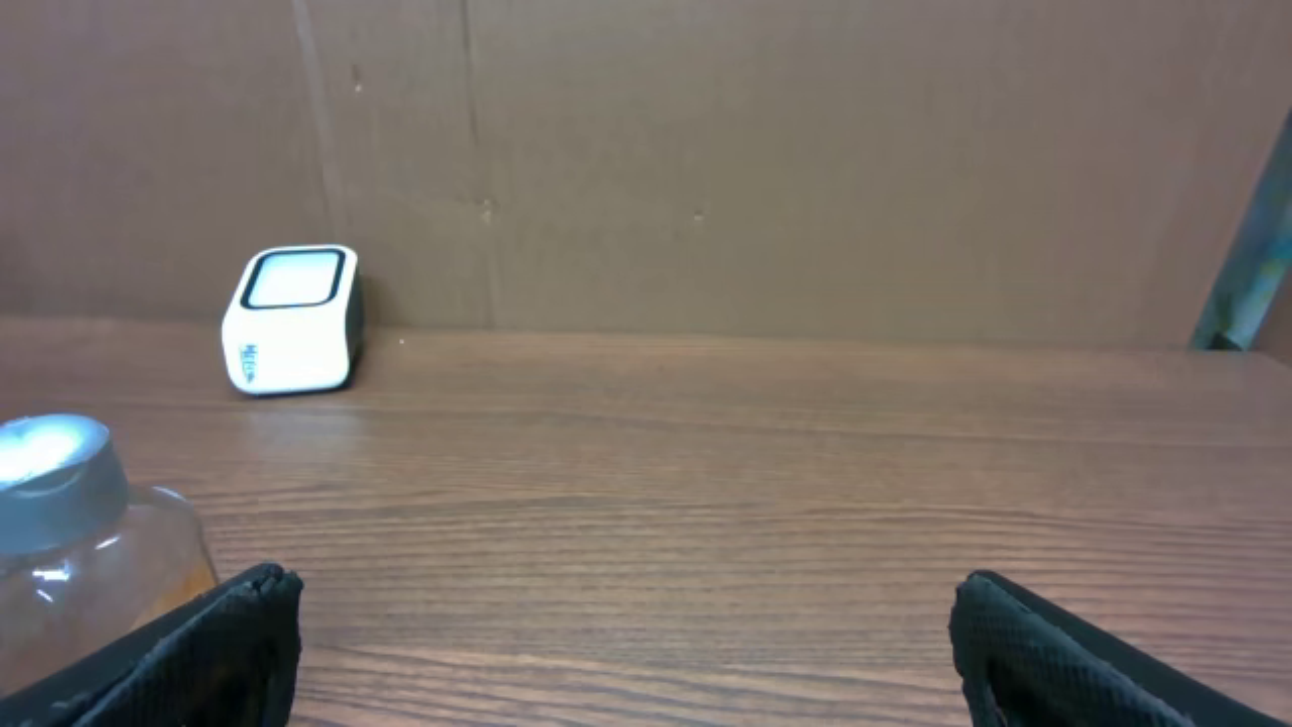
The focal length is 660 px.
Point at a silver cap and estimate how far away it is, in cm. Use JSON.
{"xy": [65, 493], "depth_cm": 16.5}
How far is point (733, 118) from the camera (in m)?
0.552
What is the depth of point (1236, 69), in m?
0.511
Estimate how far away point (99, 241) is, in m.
0.640
